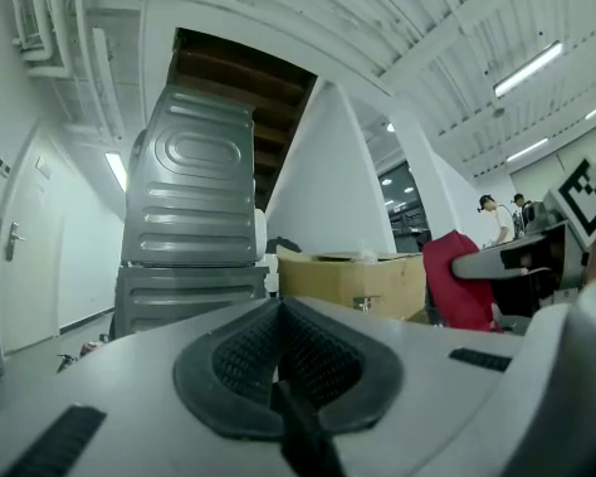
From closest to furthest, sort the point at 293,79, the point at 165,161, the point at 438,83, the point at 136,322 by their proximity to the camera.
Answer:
the point at 136,322 < the point at 165,161 < the point at 293,79 < the point at 438,83

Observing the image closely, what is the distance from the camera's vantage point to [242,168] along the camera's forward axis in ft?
2.43

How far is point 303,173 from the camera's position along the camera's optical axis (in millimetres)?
1804

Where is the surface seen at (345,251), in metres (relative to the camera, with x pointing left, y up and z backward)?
(-0.346, -0.096, -1.394)

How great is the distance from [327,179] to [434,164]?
106.5 cm

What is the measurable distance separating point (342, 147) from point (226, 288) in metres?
1.31

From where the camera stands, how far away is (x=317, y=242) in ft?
5.42

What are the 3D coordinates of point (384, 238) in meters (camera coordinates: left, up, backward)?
(-0.532, -0.009, -1.137)

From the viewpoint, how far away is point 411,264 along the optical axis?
0.76 metres

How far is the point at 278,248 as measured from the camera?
3.280ft

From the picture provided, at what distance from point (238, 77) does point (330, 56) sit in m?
0.79

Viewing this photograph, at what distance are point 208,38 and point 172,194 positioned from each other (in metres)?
1.46

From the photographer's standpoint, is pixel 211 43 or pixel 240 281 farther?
pixel 211 43

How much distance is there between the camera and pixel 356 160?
4.208ft

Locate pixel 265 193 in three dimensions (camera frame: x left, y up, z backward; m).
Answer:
(0.384, 0.542, -2.196)

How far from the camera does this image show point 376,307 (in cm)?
61.7

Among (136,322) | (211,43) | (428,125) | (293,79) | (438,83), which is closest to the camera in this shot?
(136,322)

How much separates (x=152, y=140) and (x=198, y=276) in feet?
1.79

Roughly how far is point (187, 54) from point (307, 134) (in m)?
1.31

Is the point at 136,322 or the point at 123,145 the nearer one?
the point at 136,322

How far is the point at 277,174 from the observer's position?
1986 mm

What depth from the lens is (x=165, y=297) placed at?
20.10 inches

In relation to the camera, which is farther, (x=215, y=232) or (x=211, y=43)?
(x=211, y=43)
